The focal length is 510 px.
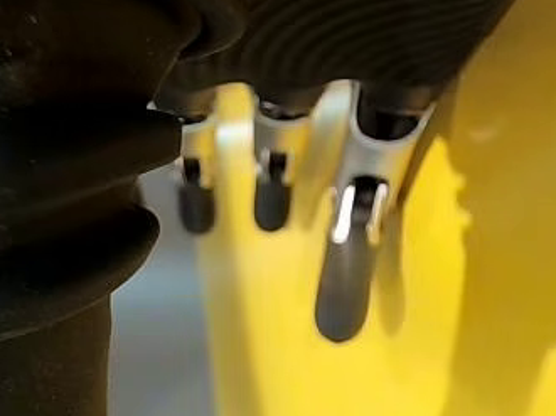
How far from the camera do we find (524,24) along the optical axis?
145mm

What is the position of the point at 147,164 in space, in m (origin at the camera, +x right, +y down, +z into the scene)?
(-0.018, -0.006, 0.068)

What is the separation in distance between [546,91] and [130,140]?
0.114 meters

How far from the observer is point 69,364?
6.4 cm

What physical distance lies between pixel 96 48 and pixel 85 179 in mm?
14

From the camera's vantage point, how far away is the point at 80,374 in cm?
6.5

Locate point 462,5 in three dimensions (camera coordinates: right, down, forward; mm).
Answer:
(30, -33, 98)

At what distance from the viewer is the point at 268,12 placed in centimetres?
8.9

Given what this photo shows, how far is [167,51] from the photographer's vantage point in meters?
0.068

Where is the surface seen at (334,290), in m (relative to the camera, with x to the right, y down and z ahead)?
(0.016, 0.024, 0.148)

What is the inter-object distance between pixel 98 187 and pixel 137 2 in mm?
21

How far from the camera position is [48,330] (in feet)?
0.194

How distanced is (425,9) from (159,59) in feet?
0.167

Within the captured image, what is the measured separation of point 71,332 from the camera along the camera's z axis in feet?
0.206

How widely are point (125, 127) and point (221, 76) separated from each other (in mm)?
54

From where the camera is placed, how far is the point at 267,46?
0.324 feet

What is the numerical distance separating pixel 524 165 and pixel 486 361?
5.6cm

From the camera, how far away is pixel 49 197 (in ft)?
0.173
